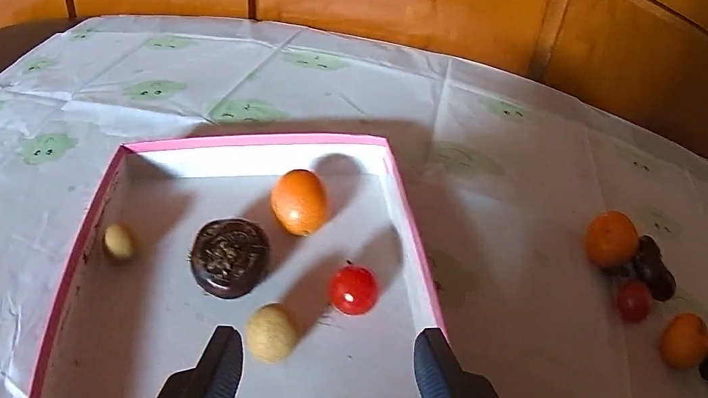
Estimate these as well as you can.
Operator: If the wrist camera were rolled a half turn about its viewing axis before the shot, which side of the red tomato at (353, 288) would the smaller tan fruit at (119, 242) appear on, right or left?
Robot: Right
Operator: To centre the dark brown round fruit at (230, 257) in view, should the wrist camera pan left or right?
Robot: Left
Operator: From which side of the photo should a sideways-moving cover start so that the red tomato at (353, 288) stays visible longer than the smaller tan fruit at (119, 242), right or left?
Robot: Left
